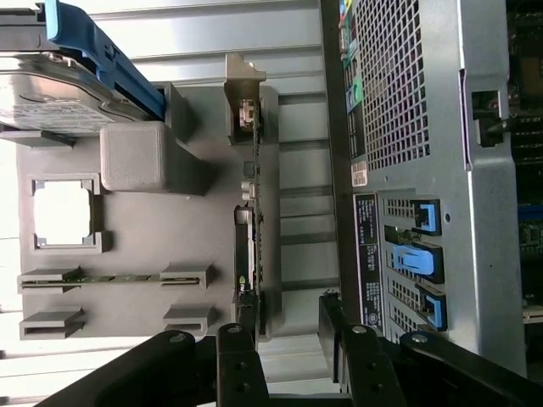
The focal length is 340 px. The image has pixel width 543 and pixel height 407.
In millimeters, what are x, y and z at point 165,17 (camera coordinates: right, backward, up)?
(-89, -281, 162)

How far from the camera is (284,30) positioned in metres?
0.281

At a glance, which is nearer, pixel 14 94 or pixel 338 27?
pixel 14 94

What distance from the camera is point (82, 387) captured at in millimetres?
77

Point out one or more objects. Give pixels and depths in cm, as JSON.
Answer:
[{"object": "case wall", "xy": [407, 170], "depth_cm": 16.7}, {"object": "gpu", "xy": [251, 229], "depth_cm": 20.5}]

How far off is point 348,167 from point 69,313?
257 mm

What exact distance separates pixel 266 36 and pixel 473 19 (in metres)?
0.198

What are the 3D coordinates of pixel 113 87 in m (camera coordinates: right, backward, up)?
(-0.076, -0.161, 0.058)

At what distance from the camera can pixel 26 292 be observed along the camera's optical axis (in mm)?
256

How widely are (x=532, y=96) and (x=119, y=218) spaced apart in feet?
1.147

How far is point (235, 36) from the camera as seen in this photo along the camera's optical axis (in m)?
0.281

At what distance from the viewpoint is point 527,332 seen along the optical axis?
0.267 metres

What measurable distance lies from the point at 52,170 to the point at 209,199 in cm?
13.4

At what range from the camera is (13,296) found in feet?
0.941

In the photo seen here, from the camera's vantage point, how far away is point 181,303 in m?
0.278

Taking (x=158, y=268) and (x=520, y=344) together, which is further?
(x=158, y=268)

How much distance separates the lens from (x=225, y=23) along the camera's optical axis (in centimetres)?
28.1
